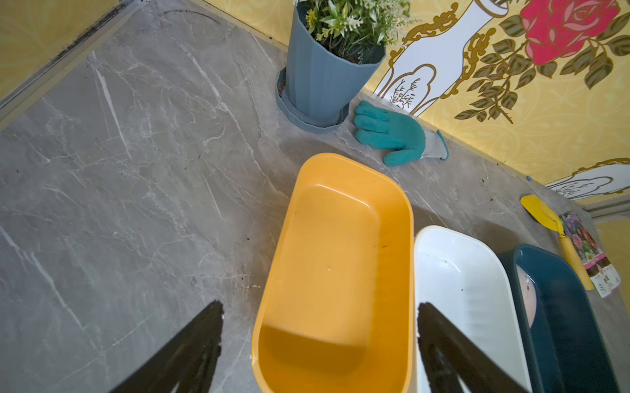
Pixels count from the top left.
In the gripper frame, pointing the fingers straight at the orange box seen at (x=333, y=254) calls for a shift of 2.3 cm right and 12.1 cm down.
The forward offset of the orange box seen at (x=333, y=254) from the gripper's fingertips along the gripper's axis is 16.9 cm.
